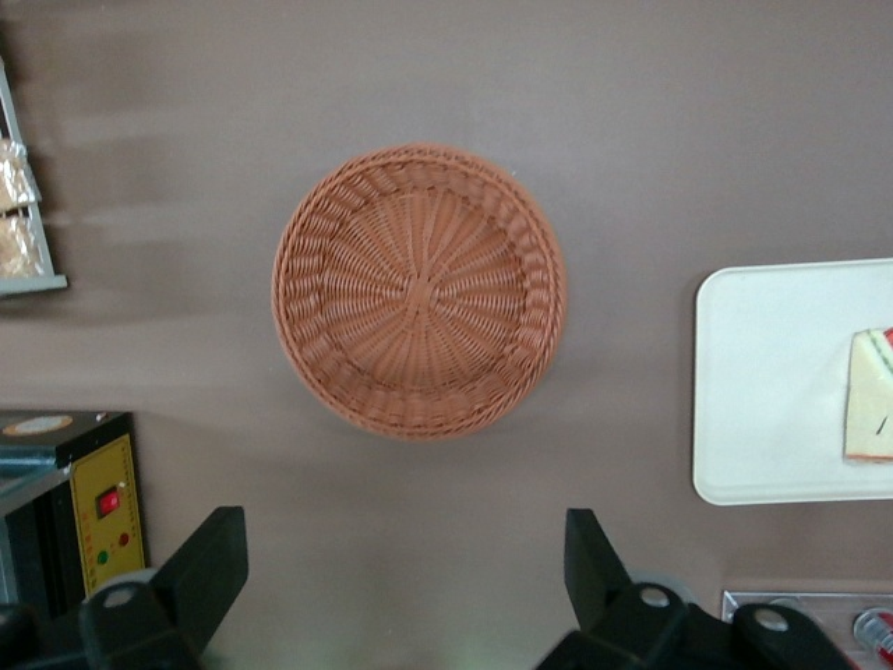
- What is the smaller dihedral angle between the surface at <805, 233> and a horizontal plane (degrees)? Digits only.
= 0
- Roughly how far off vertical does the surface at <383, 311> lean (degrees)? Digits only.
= 89
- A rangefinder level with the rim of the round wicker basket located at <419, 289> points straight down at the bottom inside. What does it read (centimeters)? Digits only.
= 4.8
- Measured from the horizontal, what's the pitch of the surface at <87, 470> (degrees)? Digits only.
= 90
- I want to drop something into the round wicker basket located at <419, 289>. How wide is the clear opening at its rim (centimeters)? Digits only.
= 27.5
